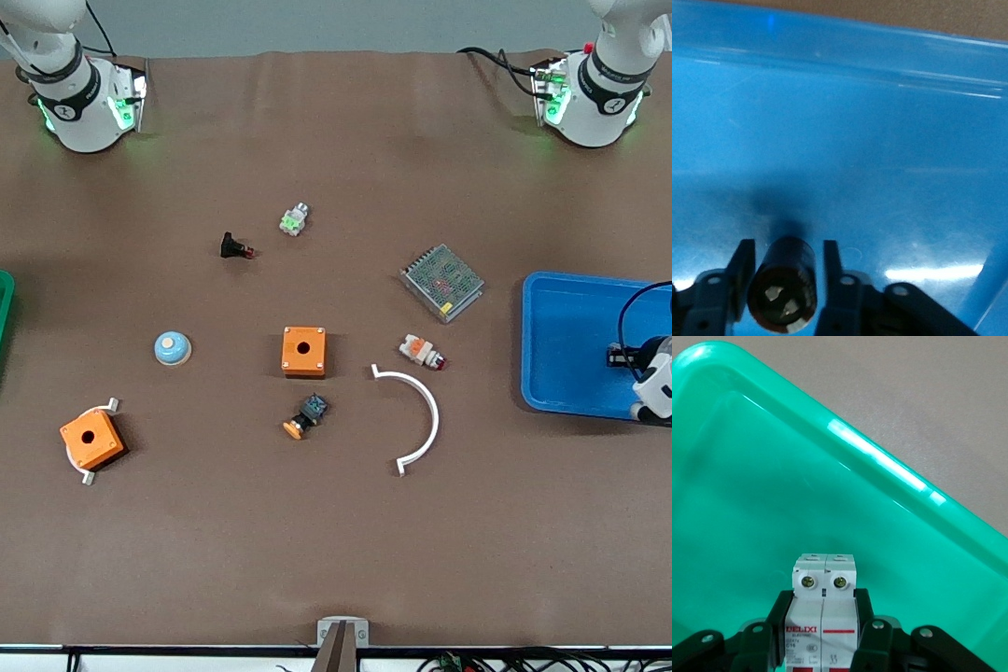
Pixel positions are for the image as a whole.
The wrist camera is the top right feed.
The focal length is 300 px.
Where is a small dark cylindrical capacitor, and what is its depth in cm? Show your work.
Pixel: (784, 294)
Opposite edges: (751, 284), (815, 284)
Size in the image = 815 - 751 = 64 px
Actual size ≈ 2.9 cm
Depth = focal length · actual size / size in the image = 300 · 2.9 / 64 = 13.6 cm
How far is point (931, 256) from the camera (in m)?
0.190
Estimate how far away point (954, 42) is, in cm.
12.7
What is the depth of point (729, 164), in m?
0.149
